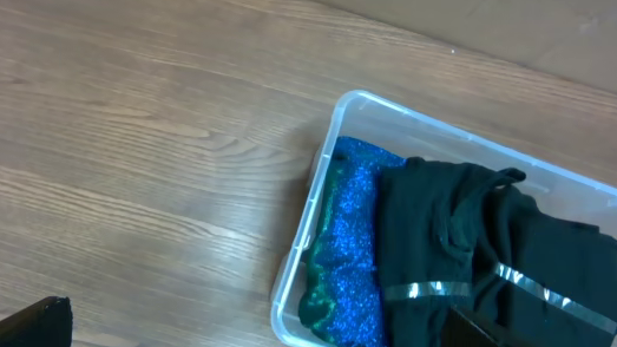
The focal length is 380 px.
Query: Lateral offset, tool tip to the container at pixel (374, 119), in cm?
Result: Probably 14 cm right.
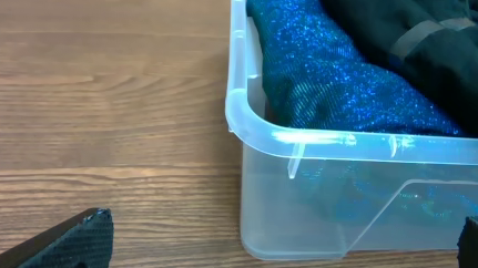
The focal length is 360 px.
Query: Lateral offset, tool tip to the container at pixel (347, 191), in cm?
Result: Probably 3 cm right.
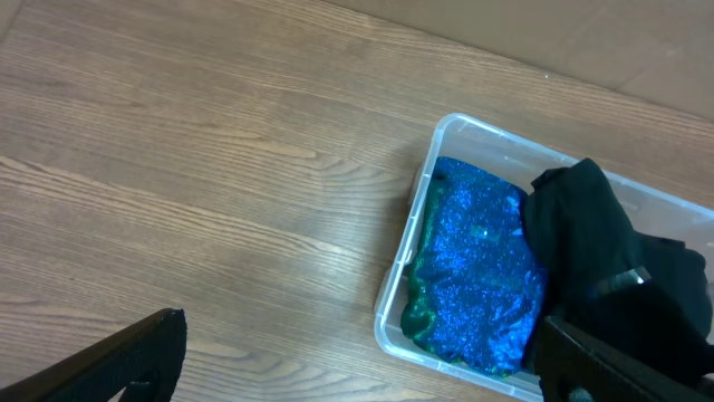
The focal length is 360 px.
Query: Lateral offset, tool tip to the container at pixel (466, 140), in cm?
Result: Probably 13 cm right.
